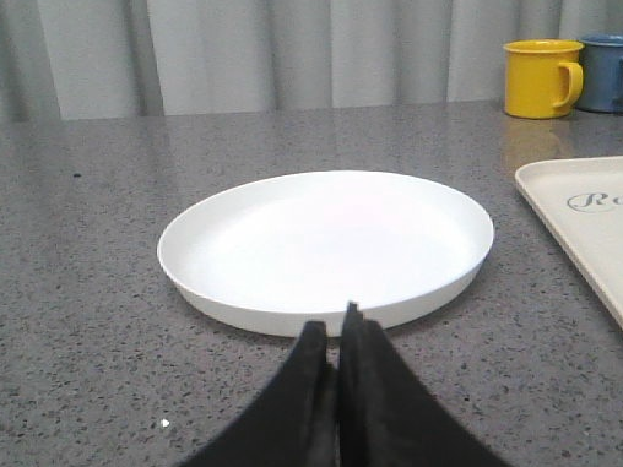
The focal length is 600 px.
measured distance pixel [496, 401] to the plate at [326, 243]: 0.165m.
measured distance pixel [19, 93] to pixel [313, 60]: 0.351m.
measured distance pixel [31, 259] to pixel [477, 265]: 0.272m.
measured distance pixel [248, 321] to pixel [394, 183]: 0.179m.
